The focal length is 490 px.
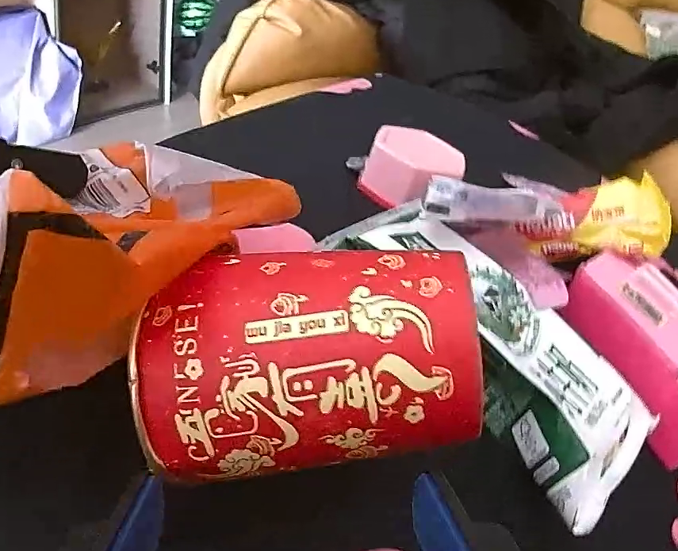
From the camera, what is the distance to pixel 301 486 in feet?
0.497

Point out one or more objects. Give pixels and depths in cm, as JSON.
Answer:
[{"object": "orange bag", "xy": [95, 269], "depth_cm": 10.5}, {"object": "tipped red cup", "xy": [310, 364], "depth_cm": 11.3}]

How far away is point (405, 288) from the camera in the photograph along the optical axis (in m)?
0.122

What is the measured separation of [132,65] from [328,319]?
1.969m

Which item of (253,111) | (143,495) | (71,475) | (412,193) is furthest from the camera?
(253,111)

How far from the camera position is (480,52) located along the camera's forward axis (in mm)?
555

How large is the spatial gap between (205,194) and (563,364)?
160 mm

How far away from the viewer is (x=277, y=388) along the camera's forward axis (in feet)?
0.367

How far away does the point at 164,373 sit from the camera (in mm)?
110

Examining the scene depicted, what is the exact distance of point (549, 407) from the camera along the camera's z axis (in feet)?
0.559

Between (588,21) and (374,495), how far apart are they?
0.966 meters

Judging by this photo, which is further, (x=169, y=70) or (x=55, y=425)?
(x=169, y=70)

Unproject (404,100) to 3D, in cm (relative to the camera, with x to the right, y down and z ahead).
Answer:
(6.7, -17.7, 46.8)

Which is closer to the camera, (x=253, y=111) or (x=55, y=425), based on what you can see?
(x=55, y=425)

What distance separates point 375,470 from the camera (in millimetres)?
164

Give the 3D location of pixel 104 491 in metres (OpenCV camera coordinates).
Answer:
(-0.075, 0.068, 0.133)

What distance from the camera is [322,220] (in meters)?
0.272

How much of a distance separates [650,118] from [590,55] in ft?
0.577
